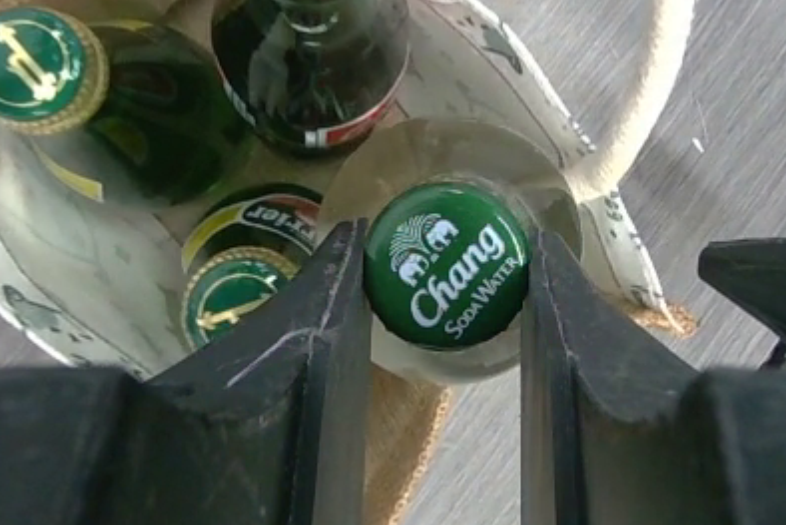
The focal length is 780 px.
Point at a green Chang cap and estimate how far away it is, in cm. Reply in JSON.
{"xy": [445, 250], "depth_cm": 12.3}
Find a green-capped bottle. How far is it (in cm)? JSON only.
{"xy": [126, 116], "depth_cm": 21.8}
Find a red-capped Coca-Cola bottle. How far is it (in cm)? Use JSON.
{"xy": [314, 46], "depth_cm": 17.8}
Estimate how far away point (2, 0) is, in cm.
21.4
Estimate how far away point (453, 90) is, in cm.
30.4
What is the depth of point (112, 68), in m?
0.204
